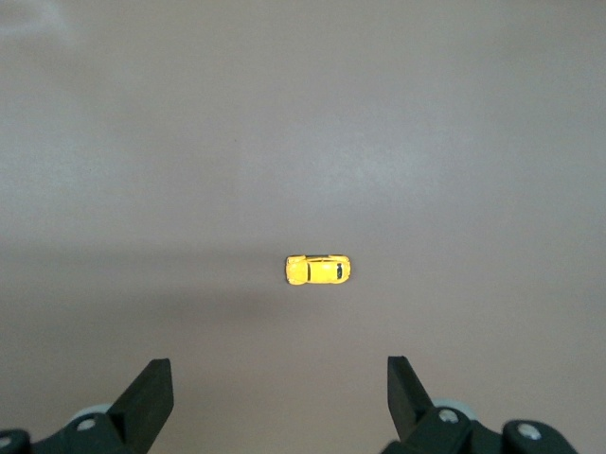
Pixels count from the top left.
Prompt: Jaw opening for the yellow beetle car located at (318, 270)?
Response: Roughly 4.5 centimeters.

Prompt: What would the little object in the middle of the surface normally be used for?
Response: Playing with, as a toy

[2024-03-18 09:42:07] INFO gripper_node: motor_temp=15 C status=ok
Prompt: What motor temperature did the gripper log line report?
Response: 15 C

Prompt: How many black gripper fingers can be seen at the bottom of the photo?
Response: Two

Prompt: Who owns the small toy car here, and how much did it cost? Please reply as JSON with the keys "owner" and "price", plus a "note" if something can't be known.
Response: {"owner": null, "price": null, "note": "The photo can't show who owns the toy car or what it cost."}

